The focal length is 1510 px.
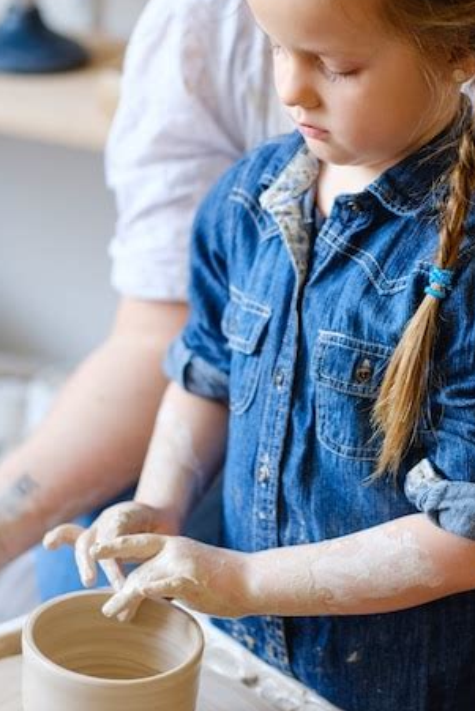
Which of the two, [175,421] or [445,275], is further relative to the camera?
[175,421]

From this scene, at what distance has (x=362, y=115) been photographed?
1001mm

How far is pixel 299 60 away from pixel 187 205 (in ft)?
1.69

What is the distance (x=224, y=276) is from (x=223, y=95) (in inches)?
11.2

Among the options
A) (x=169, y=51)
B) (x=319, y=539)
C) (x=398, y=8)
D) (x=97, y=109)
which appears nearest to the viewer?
(x=398, y=8)

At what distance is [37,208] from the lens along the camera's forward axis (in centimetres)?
255

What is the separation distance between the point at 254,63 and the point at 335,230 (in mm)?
393

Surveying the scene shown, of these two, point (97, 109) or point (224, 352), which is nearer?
point (224, 352)

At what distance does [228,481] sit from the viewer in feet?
4.03

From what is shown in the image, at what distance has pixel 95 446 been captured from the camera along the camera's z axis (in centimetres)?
148

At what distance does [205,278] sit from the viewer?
1266 millimetres

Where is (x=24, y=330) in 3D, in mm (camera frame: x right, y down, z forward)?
(-377, -45, 2686)

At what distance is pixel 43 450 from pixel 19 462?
26 mm

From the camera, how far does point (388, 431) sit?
41.3 inches

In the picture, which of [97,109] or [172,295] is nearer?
[172,295]

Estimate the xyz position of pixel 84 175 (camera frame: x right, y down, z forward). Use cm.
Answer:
(-25, -29, 247)

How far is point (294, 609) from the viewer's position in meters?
1.07

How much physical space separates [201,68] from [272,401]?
1.48 feet

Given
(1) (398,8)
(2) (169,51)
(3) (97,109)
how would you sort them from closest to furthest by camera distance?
(1) (398,8) < (2) (169,51) < (3) (97,109)

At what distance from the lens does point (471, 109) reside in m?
1.07

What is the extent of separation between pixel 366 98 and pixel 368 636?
1.37 ft

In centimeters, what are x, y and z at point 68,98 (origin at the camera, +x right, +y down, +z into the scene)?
(-23, -35, 205)

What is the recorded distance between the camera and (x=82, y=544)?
3.63 ft
